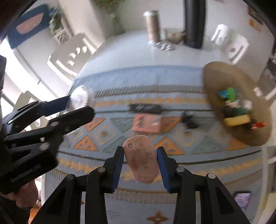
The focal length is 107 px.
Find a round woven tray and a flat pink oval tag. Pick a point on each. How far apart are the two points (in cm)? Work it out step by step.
Round woven tray: pixel (215, 77), depth ≈ 23.8 cm
Flat pink oval tag: pixel (141, 160), depth ≈ 11.1 cm
Difference in the image plane ≈ 28.8 cm
Depth difference = 23.8 - 11.1 = 12.7 cm
Distance = √(difference in the image plane² + depth difference²) = √(28.8² + 12.7²) = 31.5 cm
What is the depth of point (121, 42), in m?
0.518
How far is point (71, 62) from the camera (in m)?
0.490
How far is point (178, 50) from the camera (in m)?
0.388
